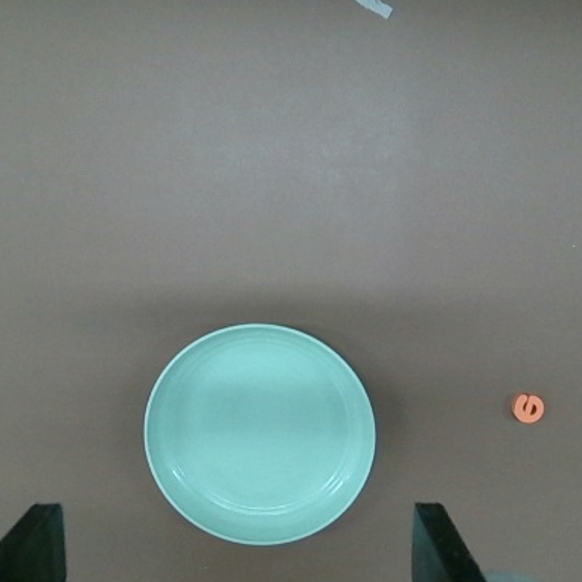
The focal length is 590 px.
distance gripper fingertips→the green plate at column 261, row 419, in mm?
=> 360 mm
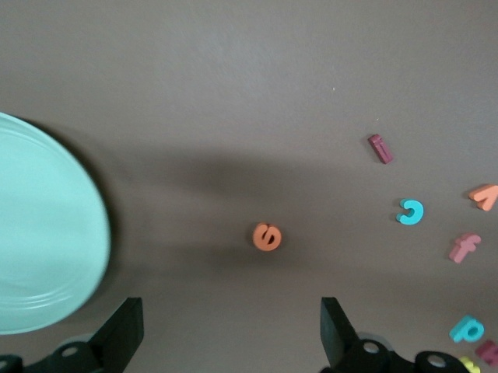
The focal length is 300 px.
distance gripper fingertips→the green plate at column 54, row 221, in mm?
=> 197 mm
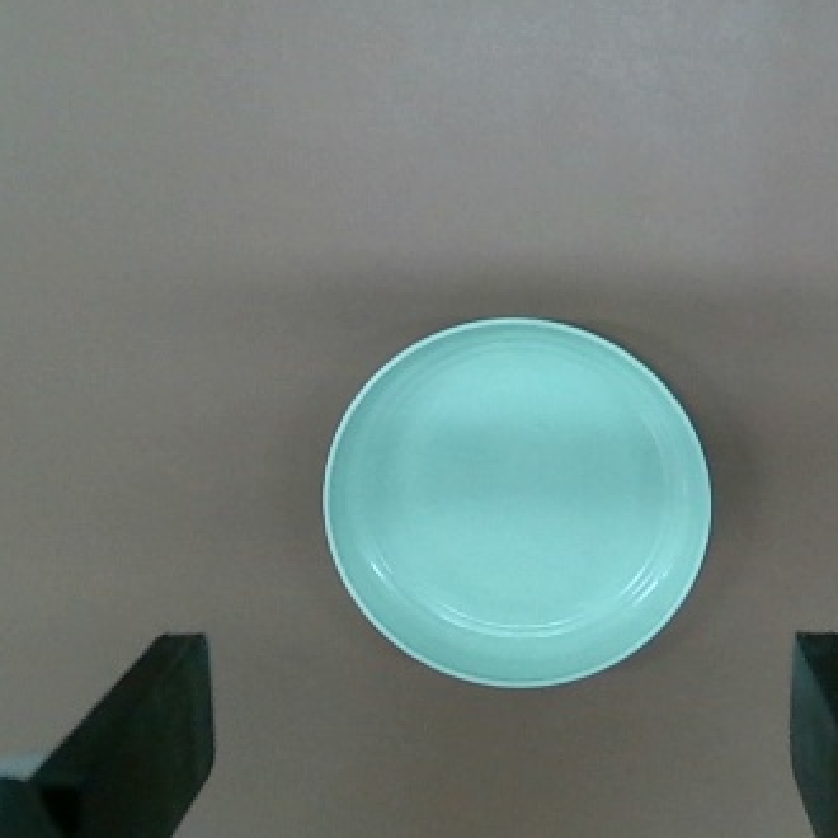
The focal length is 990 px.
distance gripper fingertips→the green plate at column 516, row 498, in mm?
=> 360 mm
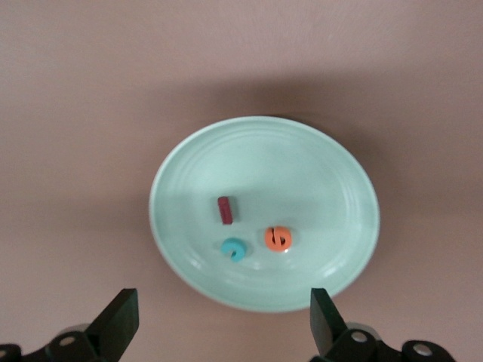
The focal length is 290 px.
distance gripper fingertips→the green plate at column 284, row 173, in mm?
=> 121 mm
